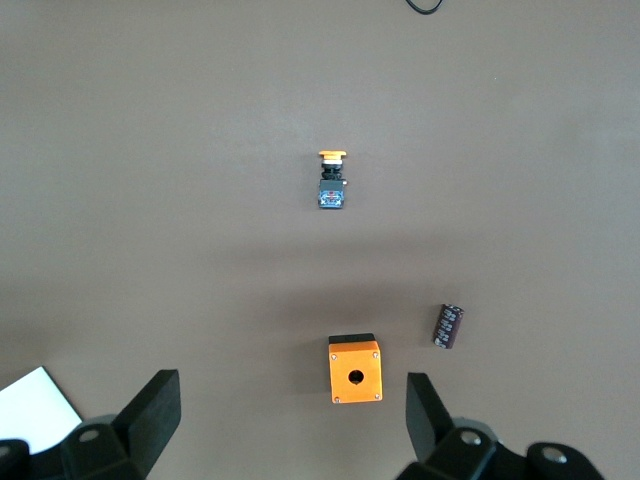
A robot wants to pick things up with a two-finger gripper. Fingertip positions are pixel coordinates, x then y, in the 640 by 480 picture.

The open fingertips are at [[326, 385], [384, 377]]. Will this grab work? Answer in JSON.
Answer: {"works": true}

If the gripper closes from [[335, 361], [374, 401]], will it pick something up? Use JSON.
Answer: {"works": false, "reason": "finger_hits_object"}

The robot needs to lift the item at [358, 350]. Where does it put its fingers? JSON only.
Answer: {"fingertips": [[324, 368], [384, 364]]}

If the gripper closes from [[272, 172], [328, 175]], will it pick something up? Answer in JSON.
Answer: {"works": false, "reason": "finger_hits_object"}

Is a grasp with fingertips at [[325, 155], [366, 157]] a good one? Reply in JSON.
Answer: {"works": false, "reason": "finger_hits_object"}

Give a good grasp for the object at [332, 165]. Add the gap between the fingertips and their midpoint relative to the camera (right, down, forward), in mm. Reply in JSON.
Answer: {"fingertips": [[313, 179], [352, 180]], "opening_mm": 56, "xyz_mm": [15, -89, 561]}

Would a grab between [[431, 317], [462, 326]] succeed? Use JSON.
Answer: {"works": true}

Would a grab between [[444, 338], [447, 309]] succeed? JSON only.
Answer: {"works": false, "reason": "too_narrow"}

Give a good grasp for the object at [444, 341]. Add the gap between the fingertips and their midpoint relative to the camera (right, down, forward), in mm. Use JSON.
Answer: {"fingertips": [[435, 349], [456, 298]], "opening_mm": 86, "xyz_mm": [190, 127, 596]}

